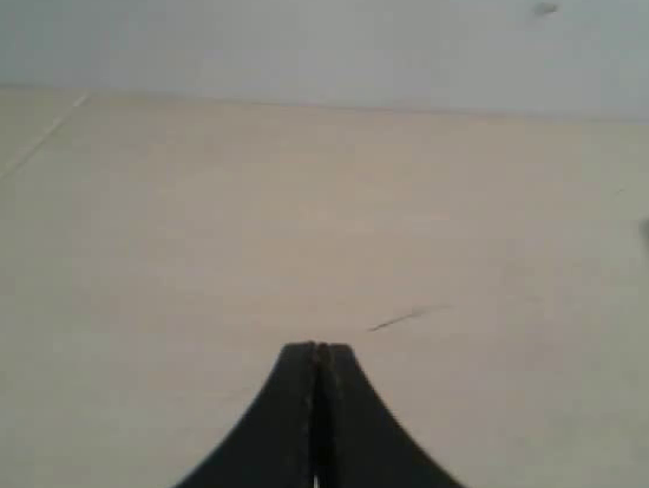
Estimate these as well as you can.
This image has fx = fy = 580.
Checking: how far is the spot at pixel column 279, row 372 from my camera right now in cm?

10.1 cm

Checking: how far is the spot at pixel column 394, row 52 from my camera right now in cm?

63.7 cm

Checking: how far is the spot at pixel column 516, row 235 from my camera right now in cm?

47.4 cm

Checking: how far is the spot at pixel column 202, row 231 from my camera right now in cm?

47.6 cm

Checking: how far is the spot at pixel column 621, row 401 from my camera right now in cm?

34.0 cm

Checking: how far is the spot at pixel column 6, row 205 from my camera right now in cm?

50.4 cm

